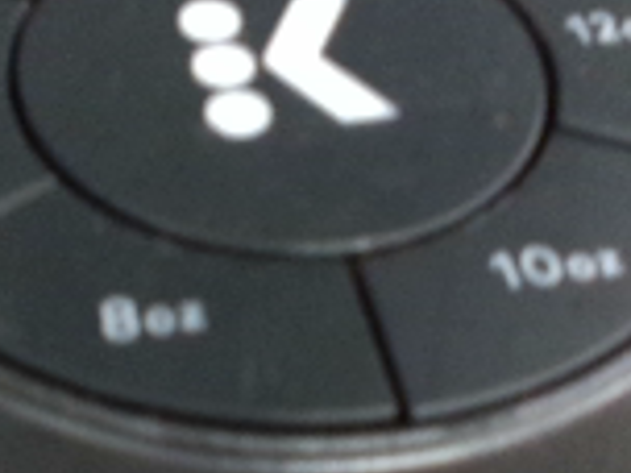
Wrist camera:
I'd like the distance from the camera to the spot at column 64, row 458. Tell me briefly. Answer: Measured from the camera, the spot at column 64, row 458 is 7.0 cm away.
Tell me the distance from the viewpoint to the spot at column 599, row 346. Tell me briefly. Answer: In camera coordinates, the spot at column 599, row 346 has a depth of 7.9 cm.
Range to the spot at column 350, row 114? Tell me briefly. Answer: The depth of the spot at column 350, row 114 is 9.1 cm.
